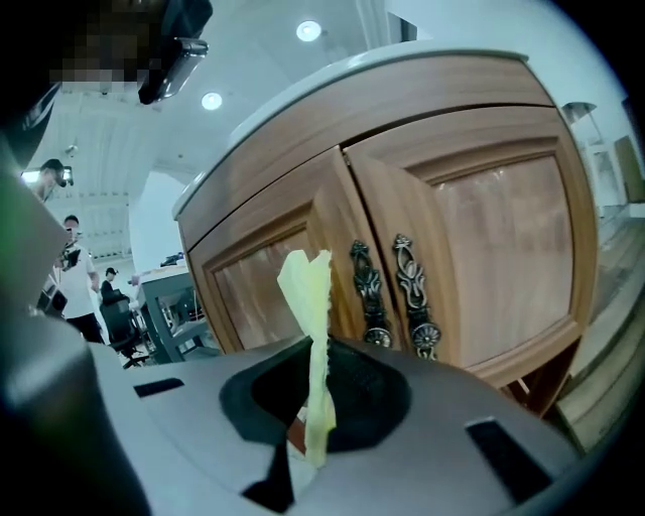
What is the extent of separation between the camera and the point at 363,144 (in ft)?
0.31

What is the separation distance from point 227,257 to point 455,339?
0.25 meters

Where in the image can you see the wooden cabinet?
(484, 232)

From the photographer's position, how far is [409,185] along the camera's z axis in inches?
3.61

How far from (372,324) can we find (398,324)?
2.1cm

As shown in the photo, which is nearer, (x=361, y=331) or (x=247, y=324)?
(x=361, y=331)

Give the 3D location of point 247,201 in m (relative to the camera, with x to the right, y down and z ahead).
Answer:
(-0.077, -0.063, 0.144)

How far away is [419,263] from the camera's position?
0.319 ft

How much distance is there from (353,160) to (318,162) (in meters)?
0.03

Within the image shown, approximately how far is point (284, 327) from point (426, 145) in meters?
0.21

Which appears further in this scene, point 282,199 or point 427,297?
point 282,199

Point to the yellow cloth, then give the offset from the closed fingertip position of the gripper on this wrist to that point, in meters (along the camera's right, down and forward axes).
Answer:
(307, 292), offset (-0.001, -0.033, -0.011)

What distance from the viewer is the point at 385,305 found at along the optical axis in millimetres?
108

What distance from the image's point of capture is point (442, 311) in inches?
3.76

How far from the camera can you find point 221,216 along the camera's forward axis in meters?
0.16

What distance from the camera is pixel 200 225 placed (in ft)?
0.60

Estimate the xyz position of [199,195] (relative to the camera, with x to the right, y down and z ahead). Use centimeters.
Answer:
(-17.6, -9.5, 17.5)

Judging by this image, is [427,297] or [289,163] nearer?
[427,297]

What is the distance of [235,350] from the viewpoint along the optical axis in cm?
20.3
